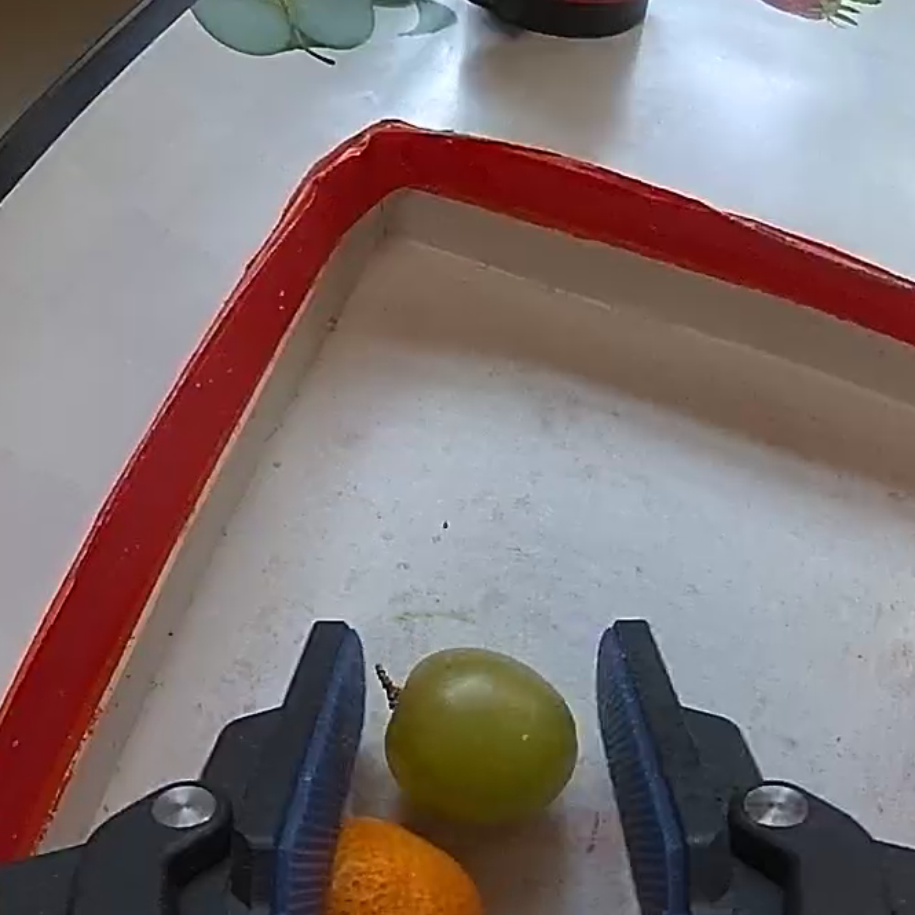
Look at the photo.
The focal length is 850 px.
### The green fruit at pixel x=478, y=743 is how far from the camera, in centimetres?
11 centimetres.

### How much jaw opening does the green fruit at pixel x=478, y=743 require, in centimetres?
3 centimetres.

